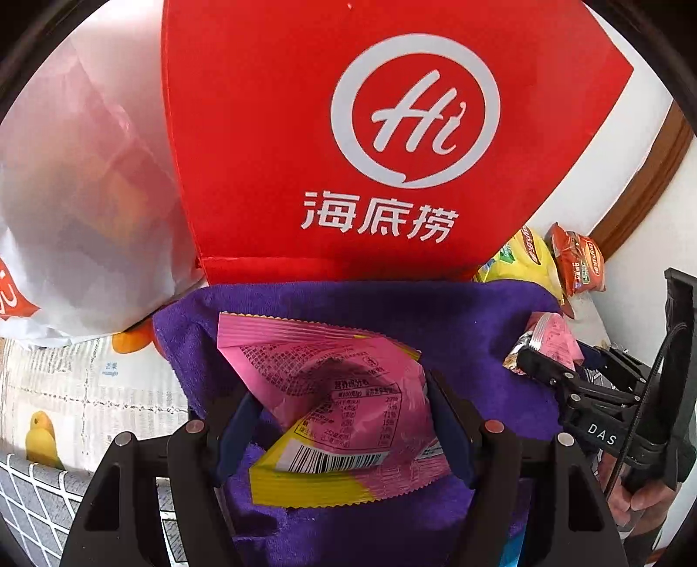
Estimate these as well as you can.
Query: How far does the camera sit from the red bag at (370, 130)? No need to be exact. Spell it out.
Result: four inches
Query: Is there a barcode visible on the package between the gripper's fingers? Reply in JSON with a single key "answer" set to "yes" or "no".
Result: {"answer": "yes"}
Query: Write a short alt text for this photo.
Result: A gripper closes around a crinkled pink and yellow packet over a purple cloth.
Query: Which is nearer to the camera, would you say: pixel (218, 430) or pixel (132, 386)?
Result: pixel (218, 430)
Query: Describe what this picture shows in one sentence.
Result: A gripper's dark fingers are around a pink and yellow package above a purple cloth, with a large red item bearing a white logo behind it and another black gripper device held by a hand at the right.
